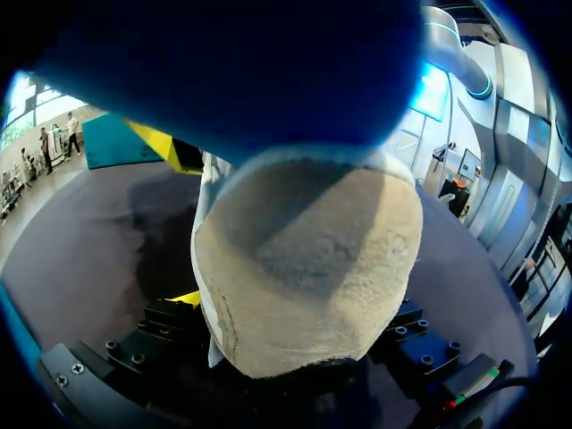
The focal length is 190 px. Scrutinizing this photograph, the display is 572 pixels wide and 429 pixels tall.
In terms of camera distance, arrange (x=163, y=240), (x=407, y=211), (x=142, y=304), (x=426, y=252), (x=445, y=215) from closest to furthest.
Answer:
(x=407, y=211) < (x=142, y=304) < (x=163, y=240) < (x=426, y=252) < (x=445, y=215)

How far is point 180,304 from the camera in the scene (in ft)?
0.214

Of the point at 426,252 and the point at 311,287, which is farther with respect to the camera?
the point at 426,252

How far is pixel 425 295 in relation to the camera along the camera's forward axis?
0.137 meters

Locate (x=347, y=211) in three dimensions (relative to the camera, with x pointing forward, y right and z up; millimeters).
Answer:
(44, 15, 2)

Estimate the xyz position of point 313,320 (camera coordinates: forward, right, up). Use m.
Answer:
(0.047, 0.008, -0.028)

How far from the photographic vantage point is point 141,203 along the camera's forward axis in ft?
0.667

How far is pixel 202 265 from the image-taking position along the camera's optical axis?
2.01 inches

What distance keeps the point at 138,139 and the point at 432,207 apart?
0.655m

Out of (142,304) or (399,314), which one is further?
(142,304)

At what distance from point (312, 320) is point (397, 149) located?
367.0cm

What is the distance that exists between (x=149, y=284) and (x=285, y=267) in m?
0.135

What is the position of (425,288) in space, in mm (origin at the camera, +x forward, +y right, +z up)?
(144, 145, -71)

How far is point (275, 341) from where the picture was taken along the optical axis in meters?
0.047

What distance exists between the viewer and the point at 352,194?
4.5 centimetres

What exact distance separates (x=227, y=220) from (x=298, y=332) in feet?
0.122

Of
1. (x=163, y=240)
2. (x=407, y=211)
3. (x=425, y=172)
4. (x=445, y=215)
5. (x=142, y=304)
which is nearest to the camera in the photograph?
(x=407, y=211)

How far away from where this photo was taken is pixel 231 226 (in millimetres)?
48

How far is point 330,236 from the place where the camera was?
0.044 metres

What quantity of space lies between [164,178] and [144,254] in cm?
18.1

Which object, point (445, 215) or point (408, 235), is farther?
point (445, 215)

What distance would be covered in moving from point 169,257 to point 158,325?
0.104 metres

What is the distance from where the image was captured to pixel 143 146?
0.308m
